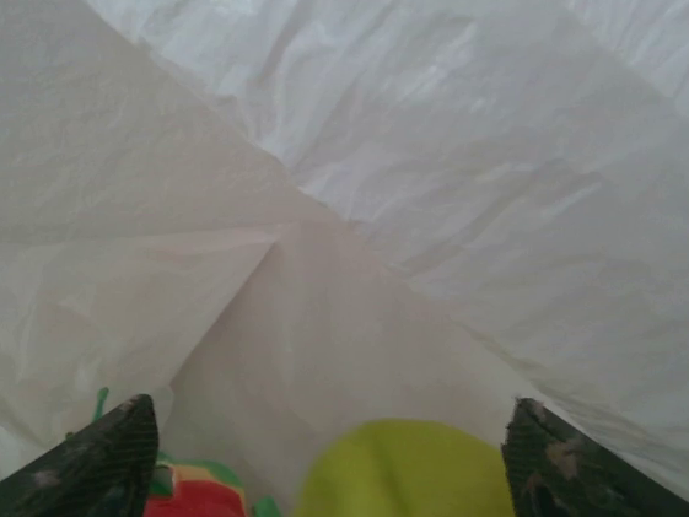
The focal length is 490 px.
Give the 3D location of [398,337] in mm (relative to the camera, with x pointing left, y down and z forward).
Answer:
(-29, 42, 262)

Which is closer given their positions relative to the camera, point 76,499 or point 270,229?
point 76,499

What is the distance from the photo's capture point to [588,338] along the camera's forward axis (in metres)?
0.24

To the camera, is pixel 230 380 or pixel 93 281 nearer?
pixel 230 380

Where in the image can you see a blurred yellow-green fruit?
(407, 490)

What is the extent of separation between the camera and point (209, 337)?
0.912ft

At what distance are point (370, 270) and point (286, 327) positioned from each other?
0.06 meters

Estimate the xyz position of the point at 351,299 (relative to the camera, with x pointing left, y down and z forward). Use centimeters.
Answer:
(-0.4, 2.4, 28.1)

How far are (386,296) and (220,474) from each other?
5.25 inches

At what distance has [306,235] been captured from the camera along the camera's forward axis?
1.036 feet

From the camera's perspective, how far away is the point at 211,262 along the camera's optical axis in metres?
0.31

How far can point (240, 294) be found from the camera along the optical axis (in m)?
0.29

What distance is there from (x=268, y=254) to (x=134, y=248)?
0.322 ft

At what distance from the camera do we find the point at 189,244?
325 mm

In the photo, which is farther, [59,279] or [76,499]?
[59,279]

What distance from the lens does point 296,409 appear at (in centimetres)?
24.5

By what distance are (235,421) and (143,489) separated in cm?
16.4

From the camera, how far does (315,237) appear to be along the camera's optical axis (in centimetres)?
31.3
